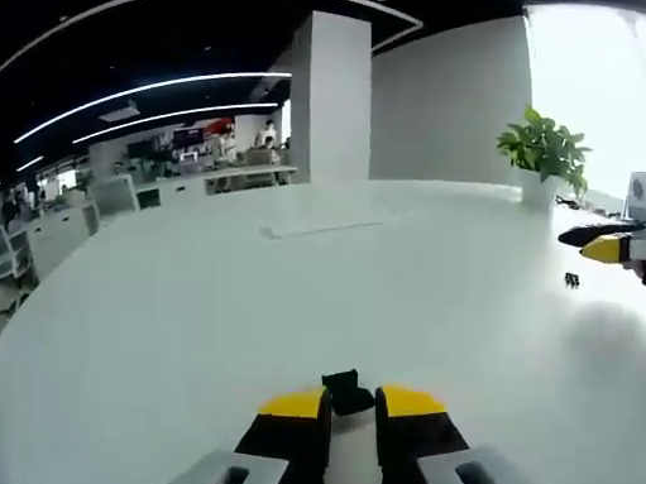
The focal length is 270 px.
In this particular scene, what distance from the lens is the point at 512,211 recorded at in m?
0.57

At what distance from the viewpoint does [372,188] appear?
79.2cm

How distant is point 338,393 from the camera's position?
0.11 metres

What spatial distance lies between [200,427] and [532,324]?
242 mm

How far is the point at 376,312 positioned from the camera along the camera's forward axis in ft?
0.64

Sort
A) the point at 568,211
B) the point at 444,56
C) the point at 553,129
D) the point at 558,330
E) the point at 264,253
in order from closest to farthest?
the point at 558,330 → the point at 264,253 → the point at 553,129 → the point at 568,211 → the point at 444,56

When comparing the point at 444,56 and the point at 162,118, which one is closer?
the point at 444,56

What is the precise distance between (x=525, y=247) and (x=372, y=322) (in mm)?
311

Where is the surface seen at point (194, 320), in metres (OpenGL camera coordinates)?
(-0.103, -0.059, -0.188)

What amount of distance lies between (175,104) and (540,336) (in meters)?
5.78

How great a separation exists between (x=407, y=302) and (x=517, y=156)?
2.914 ft

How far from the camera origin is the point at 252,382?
133mm

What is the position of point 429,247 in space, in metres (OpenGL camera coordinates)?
(0.136, -0.005, -0.326)

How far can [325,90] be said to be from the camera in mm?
2536

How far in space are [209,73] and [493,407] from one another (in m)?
5.09

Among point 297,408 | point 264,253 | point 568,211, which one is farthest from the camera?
point 568,211

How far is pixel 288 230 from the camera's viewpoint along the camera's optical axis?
1.300 feet

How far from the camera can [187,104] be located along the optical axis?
168.90 inches

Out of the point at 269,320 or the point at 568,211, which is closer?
the point at 269,320

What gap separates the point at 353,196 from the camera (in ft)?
2.19

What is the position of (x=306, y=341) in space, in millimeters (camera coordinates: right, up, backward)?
(-11, -65, -167)

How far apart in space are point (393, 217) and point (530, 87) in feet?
7.73

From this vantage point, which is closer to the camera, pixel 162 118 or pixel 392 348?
pixel 392 348
